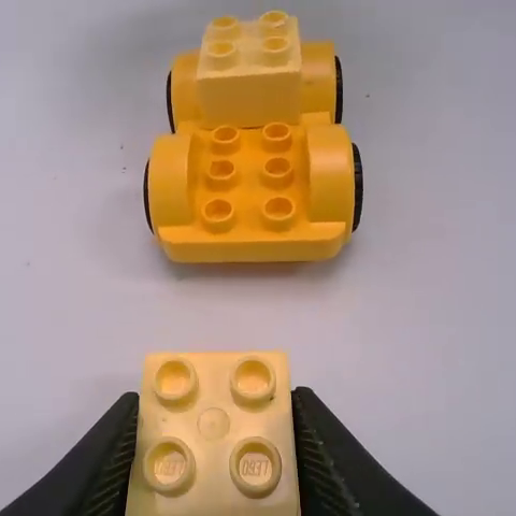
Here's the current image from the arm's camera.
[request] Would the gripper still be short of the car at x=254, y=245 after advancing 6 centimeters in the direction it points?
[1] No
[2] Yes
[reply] [1]
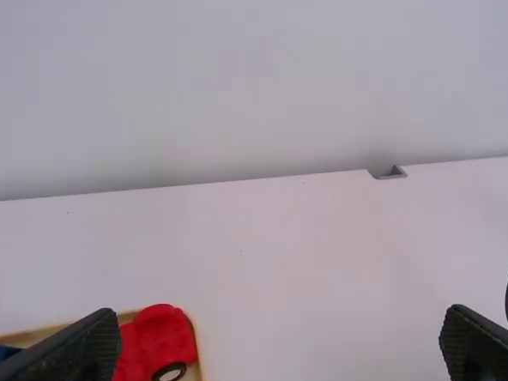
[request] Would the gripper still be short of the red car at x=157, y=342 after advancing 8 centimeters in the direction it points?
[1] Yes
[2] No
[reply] [1]
